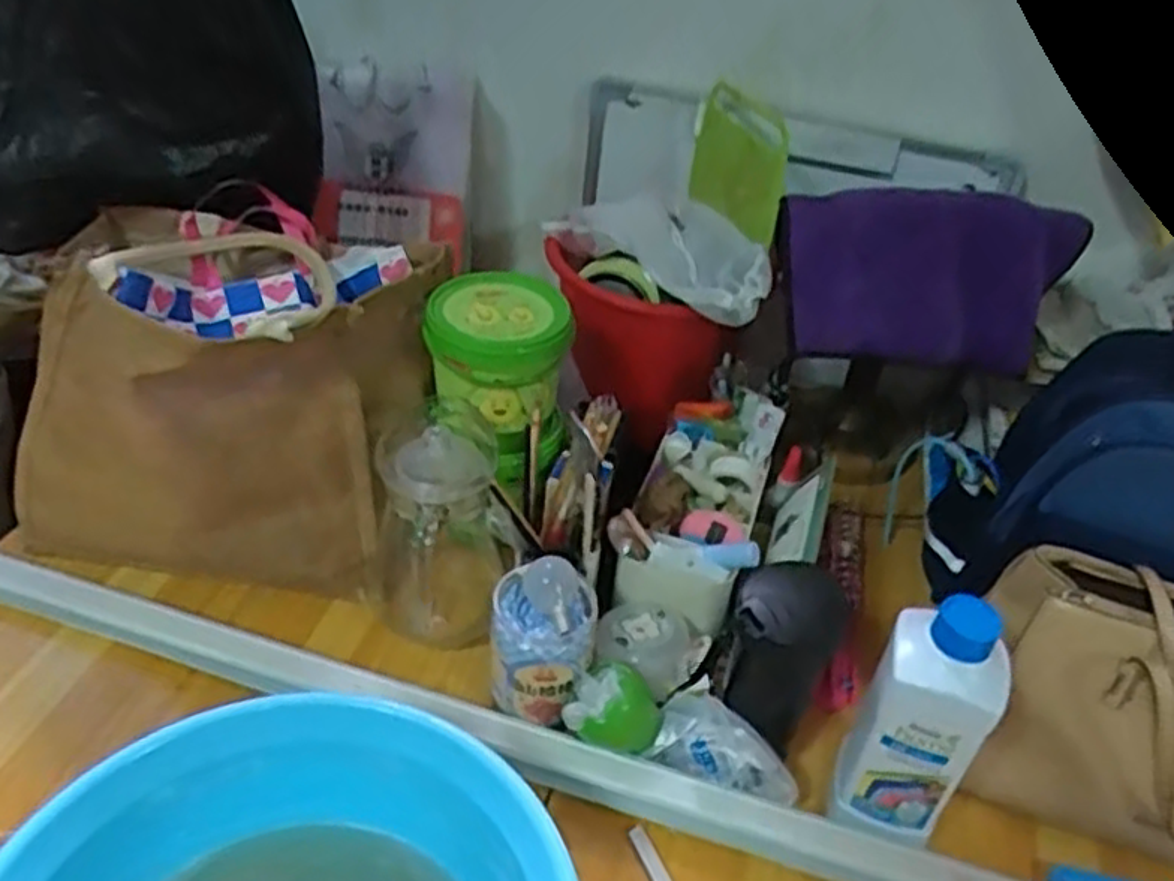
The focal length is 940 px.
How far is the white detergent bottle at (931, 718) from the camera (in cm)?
69.2
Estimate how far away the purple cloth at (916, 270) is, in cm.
91.4
